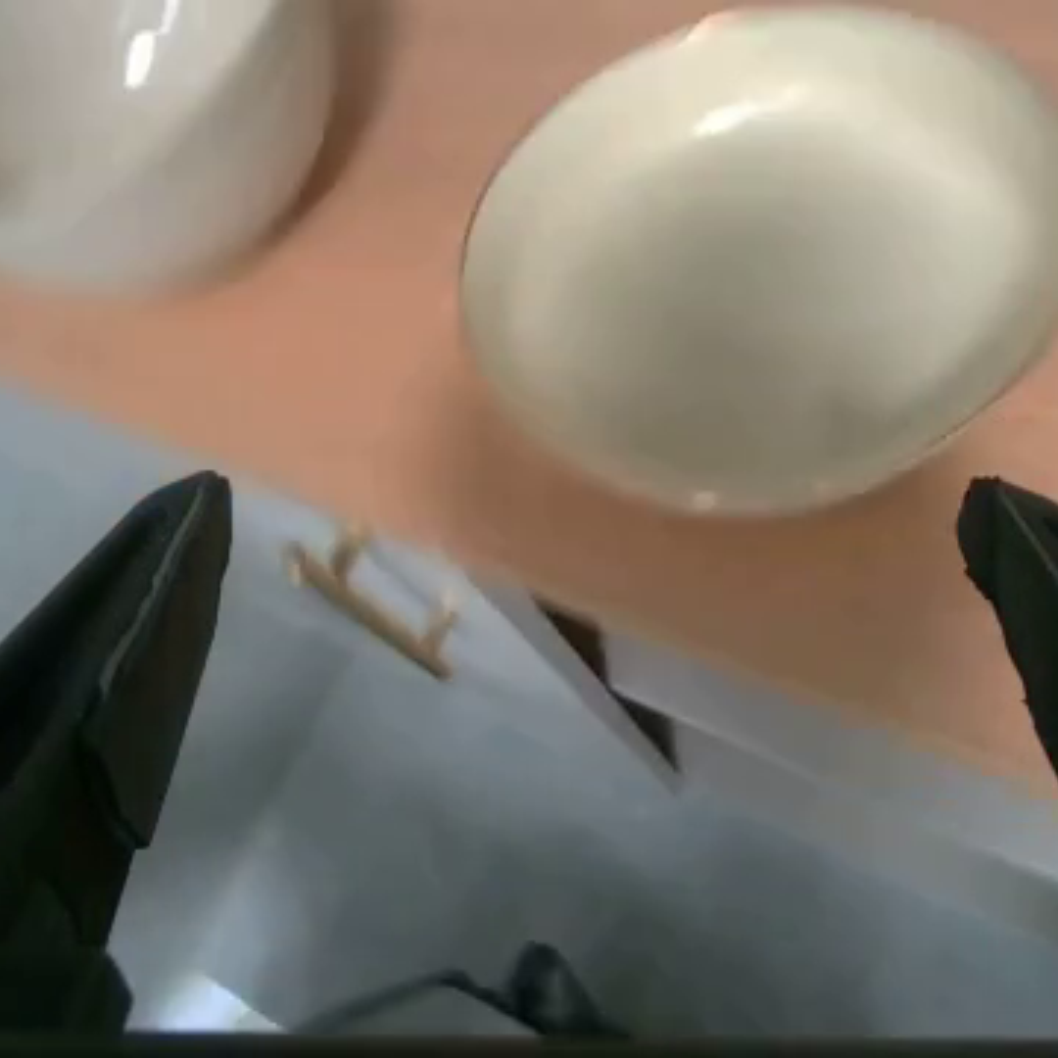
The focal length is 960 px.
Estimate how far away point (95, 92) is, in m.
0.325
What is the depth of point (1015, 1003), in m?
0.793
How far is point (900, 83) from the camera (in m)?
0.229
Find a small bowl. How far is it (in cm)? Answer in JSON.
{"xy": [780, 245], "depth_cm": 23.9}
